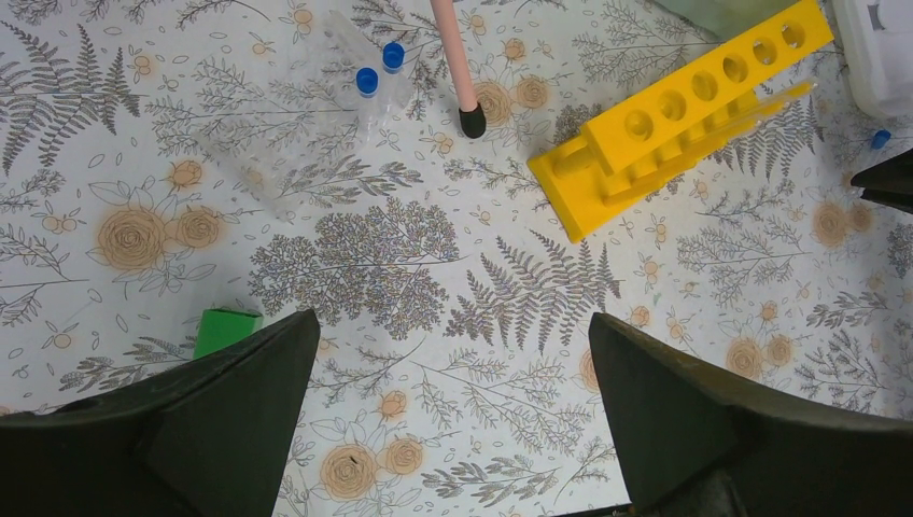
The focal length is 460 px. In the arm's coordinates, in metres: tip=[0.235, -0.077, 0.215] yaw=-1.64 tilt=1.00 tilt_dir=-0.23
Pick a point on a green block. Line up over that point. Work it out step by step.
Green block: pixel (226, 325)
Going straight down, the gripper lands at: (388, 316)
Gap right in the image ≈ -0.105 m
Gap up in the image ≈ -0.006 m
Image right, in the arm's axes = (cos(yaw), sin(yaw)) = (cos(-1.64), sin(-1.64)) = (-0.069, -0.998)
Image up, in the arm's axes = (-sin(yaw), cos(yaw)) = (0.998, -0.069)
Move = gap right × image right + gap up × image up = -0.105 × (-0.069, -0.998) + (-0.006) × (0.998, -0.069) = (0.001, 0.105) m
Goal = tip + move = (0.235, -0.077) + (0.001, 0.105) = (0.236, 0.028) m
Distance to move = √(0.001² + 0.105²) = 0.105 m
Lined up before moving (within 0.02 m)? 0.105 ≥ 0.02, so no
